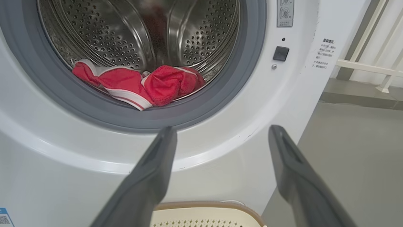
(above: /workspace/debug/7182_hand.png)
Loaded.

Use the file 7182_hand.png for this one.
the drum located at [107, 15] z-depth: 63.9 cm
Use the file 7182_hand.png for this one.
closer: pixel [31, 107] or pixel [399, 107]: pixel [31, 107]
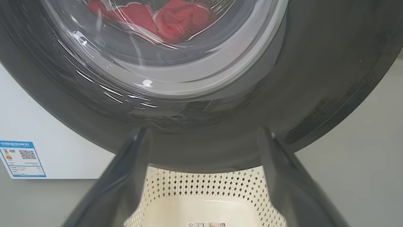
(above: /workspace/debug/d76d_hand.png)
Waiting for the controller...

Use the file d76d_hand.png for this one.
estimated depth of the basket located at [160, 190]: 59.3 cm
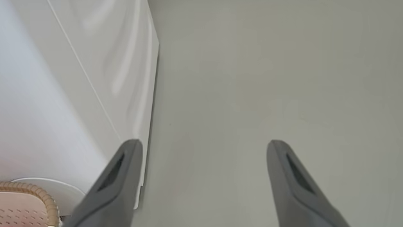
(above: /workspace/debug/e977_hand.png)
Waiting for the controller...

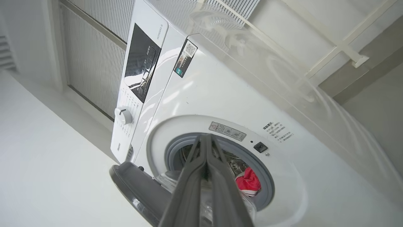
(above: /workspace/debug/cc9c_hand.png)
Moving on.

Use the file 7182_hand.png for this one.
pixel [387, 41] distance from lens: 140.5 cm
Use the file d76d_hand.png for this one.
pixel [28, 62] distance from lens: 37.3 cm
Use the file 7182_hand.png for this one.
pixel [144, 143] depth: 41.8 cm
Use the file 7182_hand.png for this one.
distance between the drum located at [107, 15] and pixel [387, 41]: 167.8 cm
